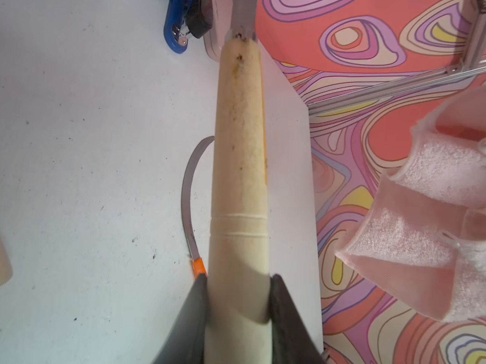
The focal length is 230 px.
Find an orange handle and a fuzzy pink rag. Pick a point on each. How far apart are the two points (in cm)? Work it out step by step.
Orange handle: pixel (197, 264), depth ≈ 28.8 cm
Fuzzy pink rag: pixel (456, 241), depth ≈ 21.0 cm
Gap in the image plane ≈ 25.4 cm
Depth gap = 28.8 − 21.0 = 7.8 cm
Total distance = √(gap in the image plane² + depth gap²) = √(25.4² + 7.8²) = 26.6 cm
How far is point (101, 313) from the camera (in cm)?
19.9
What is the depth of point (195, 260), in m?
0.289
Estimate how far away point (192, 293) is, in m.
0.070
